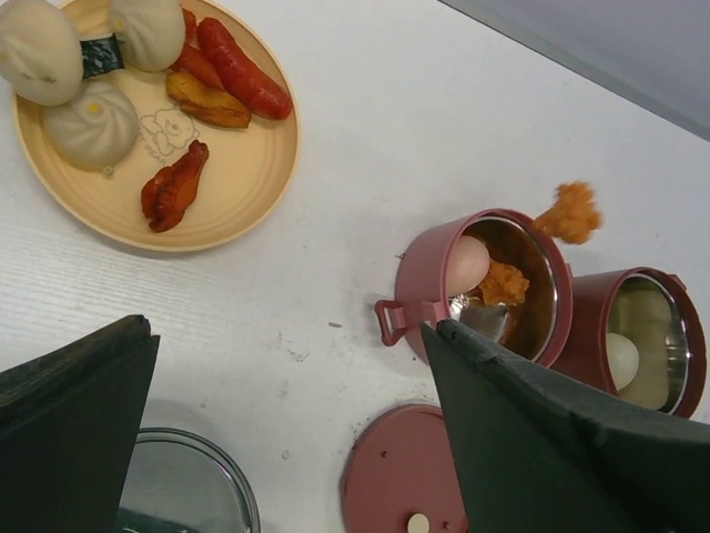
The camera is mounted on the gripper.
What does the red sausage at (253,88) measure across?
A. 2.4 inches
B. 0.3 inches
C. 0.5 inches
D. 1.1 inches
D

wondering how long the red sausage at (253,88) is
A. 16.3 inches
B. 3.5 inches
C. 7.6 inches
B

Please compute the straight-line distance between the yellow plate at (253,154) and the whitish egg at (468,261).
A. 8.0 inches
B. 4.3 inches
A

